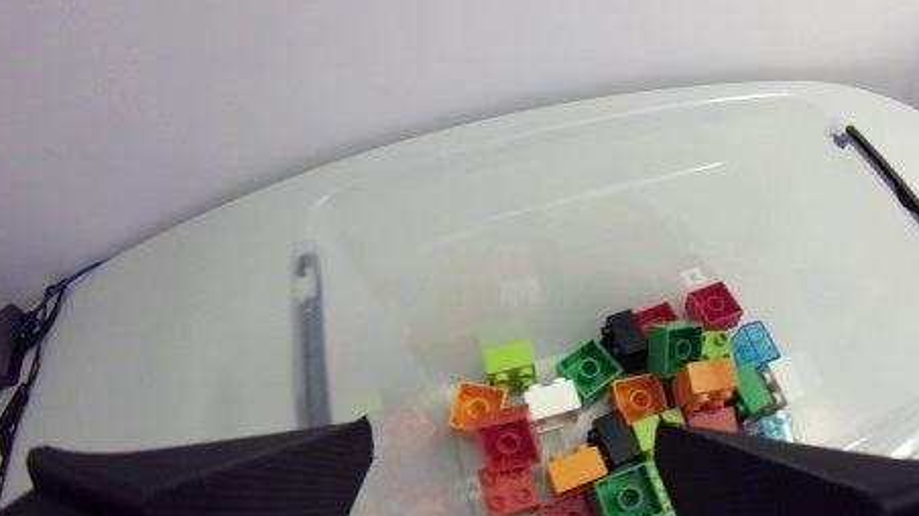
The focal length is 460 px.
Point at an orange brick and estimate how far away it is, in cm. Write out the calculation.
Position in the image: (637, 391)
Endpoints: (614, 403), (663, 388)
Apparent span = √((663 − 614)² + (403 − 388)²) = 51 px
True span ≈ 3.3 cm
Depth = focal length × true span / apparent span = 460 × 3.3 / 51 = 29.8 cm
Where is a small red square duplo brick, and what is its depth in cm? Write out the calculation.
Position in the image: (505, 431)
Endpoints: (478, 447), (535, 432)
Apparent span = √((535 − 478)² + (447 − 432)²) = 59 px
True span ≈ 3.4 cm
Depth = focal length × true span / apparent span = 460 × 3.4 / 59 = 26.5 cm
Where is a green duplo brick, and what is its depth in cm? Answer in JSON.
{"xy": [674, 336], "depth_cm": 28.3}
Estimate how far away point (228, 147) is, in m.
0.426
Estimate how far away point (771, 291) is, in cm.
28.9
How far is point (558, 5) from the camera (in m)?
0.399
